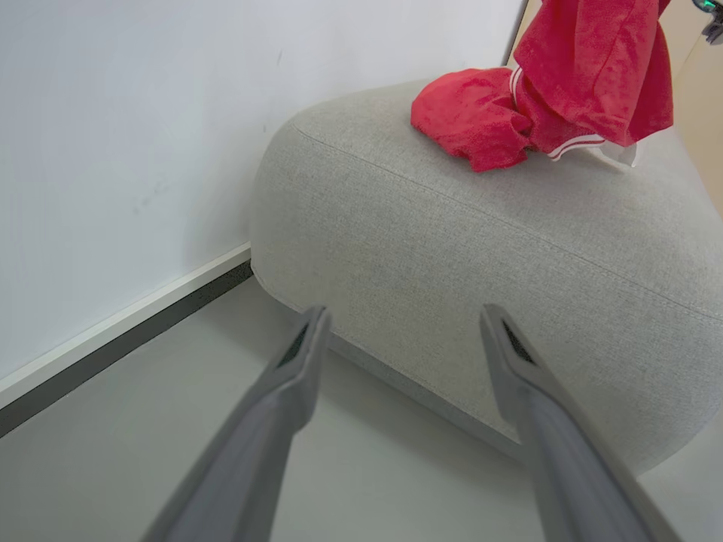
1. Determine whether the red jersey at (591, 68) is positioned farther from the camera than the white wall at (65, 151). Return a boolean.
False
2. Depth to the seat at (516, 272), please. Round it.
Estimated at 32 cm.
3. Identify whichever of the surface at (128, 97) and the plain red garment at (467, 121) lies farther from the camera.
It's the surface at (128, 97).
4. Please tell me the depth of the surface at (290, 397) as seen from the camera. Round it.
8 cm from the camera.
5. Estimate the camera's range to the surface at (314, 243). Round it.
About 42 cm.
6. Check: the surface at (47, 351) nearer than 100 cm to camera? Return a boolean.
True
